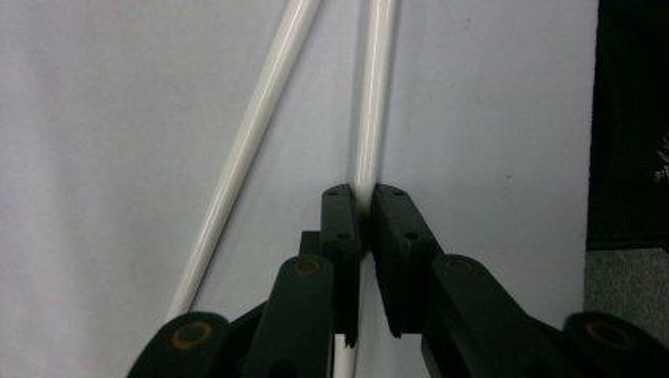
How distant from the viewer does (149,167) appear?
114 mm

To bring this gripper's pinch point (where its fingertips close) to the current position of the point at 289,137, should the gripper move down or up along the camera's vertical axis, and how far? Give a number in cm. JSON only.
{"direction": "up", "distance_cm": 2.4}

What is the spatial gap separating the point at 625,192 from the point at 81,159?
0.897ft

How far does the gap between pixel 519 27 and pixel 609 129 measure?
0.108m

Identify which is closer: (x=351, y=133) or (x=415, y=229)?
(x=415, y=229)

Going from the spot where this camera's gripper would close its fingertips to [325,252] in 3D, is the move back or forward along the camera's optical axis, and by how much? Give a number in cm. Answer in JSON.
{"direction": "back", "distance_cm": 3.9}

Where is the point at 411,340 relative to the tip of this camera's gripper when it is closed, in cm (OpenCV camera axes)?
(1.6, 4.4, 0.1)

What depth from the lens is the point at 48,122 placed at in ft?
0.372

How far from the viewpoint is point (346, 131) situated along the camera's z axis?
0.107 metres

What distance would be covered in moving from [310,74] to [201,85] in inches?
1.37

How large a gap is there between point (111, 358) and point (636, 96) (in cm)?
24.9

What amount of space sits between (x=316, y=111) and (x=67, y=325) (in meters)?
0.122

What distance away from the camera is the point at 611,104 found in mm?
159

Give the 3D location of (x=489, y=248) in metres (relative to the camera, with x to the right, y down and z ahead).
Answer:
(0.050, 0.019, 0.110)

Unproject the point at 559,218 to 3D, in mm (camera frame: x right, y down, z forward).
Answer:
(71, 9, 107)

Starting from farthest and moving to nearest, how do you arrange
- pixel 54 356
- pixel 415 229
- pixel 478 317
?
pixel 54 356 → pixel 415 229 → pixel 478 317

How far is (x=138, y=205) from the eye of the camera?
0.381ft

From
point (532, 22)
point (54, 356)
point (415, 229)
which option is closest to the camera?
point (415, 229)

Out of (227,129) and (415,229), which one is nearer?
(415,229)

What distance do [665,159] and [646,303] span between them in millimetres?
713

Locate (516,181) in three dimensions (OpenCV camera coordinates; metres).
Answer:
(0.057, -0.002, 0.106)

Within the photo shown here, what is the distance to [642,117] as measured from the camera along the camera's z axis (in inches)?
6.45

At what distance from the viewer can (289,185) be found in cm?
11.1

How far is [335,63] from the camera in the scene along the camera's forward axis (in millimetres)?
104

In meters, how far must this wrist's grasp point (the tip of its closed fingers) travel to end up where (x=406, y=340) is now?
0.047

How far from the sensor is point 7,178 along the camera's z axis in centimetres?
11.8
